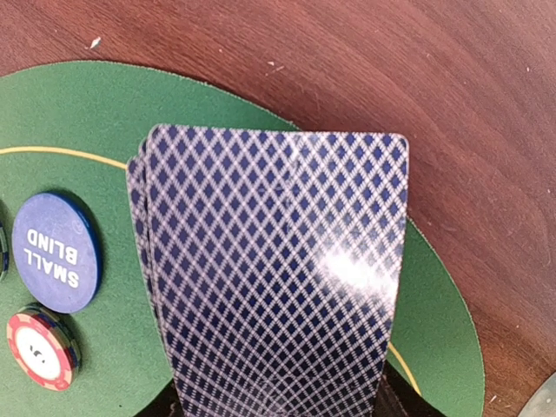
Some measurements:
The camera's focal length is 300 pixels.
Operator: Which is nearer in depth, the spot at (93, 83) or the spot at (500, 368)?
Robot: spot at (93, 83)
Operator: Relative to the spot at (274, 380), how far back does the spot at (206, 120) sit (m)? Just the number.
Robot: 0.030
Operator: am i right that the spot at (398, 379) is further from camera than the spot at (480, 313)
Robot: Nope
